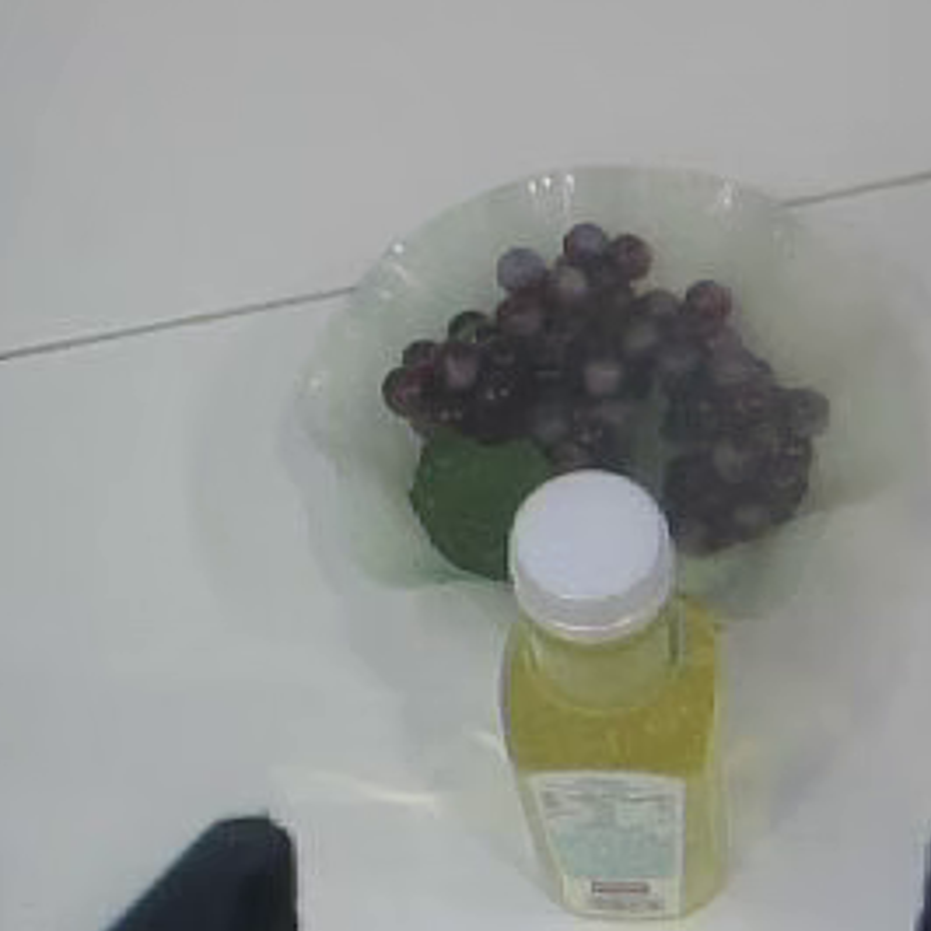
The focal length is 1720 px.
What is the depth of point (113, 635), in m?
0.653
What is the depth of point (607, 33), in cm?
80.4
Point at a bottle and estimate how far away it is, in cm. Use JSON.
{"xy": [610, 659], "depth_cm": 43.4}
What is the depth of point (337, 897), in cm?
58.9
